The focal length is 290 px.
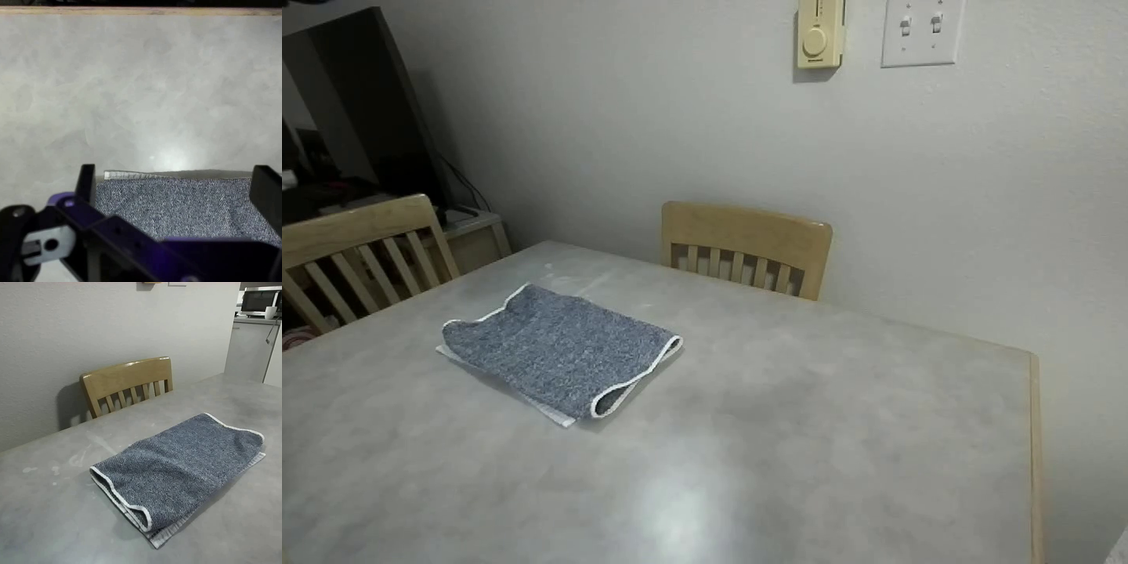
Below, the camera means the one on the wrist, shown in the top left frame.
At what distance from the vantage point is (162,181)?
0.542m

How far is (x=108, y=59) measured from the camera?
488 millimetres

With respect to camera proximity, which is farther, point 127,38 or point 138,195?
point 138,195

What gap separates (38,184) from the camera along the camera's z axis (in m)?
0.546

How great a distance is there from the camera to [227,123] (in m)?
0.537

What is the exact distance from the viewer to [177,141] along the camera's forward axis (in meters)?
0.541

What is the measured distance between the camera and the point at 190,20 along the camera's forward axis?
0.480m

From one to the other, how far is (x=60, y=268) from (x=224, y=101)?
46.7cm

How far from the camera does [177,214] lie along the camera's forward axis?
0.566 m

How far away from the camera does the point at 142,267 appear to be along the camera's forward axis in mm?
75

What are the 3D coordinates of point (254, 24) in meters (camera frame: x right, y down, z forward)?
(0.187, -0.192, 0.490)

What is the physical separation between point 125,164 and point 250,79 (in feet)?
0.883

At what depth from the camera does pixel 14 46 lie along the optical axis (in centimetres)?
47.0

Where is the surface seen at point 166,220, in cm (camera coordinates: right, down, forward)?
(5.0, 15.7, 57.0)

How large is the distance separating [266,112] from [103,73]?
30.0 cm

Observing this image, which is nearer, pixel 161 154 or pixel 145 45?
pixel 145 45

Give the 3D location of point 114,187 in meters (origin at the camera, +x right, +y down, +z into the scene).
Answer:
(-0.050, 0.088, 0.537)

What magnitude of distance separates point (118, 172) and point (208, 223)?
0.202 m

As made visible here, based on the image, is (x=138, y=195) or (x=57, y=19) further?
(x=138, y=195)

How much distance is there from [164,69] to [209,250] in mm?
437

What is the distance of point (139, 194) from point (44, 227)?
17.57 inches
